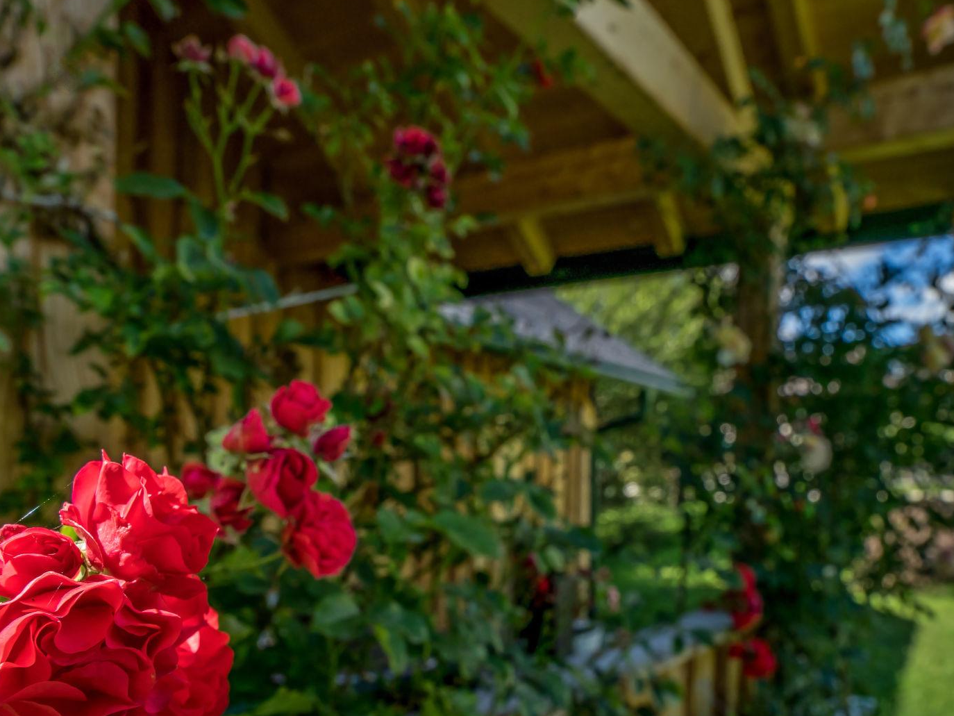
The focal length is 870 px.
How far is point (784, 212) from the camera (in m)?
2.66
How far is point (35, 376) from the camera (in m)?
1.40
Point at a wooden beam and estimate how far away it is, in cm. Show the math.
Pixel: (507, 194)
Opposite edges: (269, 248), (641, 163)
Size in pixels = sqrt((641 - 269)^2 + (248 - 163)^2) = 382 px
Real size ≈ 128.4 cm
Distance = focal length * real size / size in pixels = 870 * 128.4 / 382 = 292.4 cm
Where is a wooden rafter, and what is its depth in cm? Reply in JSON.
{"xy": [930, 110], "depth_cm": 271.1}
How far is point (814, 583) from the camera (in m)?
2.49
